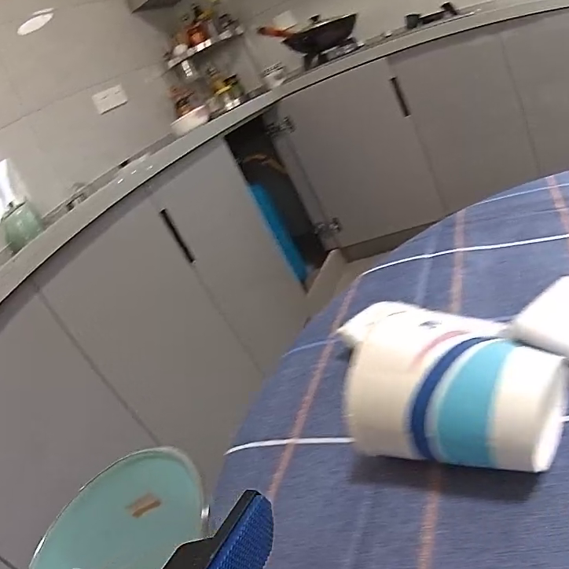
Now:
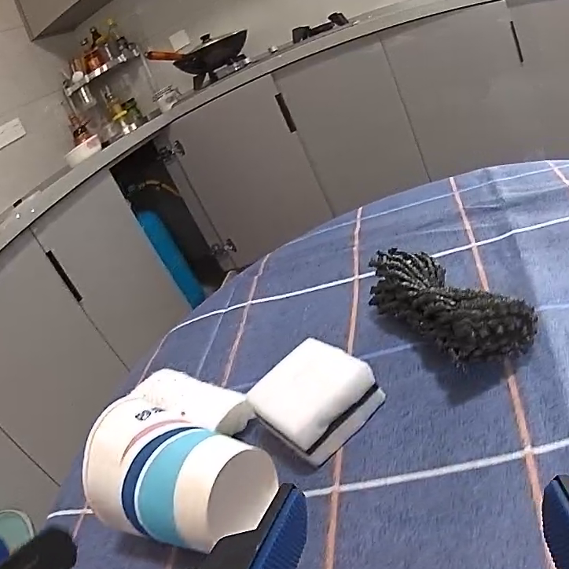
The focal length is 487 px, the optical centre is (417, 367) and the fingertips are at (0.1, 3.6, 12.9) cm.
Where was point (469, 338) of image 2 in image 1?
out of view
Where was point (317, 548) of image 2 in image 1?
out of view
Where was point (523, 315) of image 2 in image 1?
out of view
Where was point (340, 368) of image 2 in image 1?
out of view
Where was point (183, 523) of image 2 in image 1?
[498, 435]
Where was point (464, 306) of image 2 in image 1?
out of view
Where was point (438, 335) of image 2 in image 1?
out of view
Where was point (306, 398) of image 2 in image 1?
out of view
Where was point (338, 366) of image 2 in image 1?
out of view
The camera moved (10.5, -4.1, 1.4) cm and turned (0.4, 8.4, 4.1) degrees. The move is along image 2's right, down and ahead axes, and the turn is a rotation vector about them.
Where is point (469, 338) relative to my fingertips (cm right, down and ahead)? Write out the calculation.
Match in image 1: out of view, so can't triangulate
Depth: about 22.6 cm
Right of the camera = (x - centre x) * depth / focal length = (469 - 417) * 22.6 / 487 = 2.4 cm
Down from the camera = (y - centre y) * depth / focal length = (338 - 367) * 22.6 / 487 = -1.3 cm
From the fingertips = (right, down, depth) - fingertips = (2.4, -1.3, 22.6) - (0.1, 3.6, 12.9) = (2.3, -4.9, 9.7) cm
Between the fingers? no
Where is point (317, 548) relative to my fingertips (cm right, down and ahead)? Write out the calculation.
Match in image 1: out of view, so can't triangulate
Depth: about 20.0 cm
Right of the camera: about -4.4 cm
Down from the camera: about 8.0 cm
From the fingertips = (right, down, depth) - fingertips = (-4.4, 8.0, 20.0) - (0.1, 3.6, 12.9) = (-4.5, 4.4, 7.1) cm
Between the fingers? no
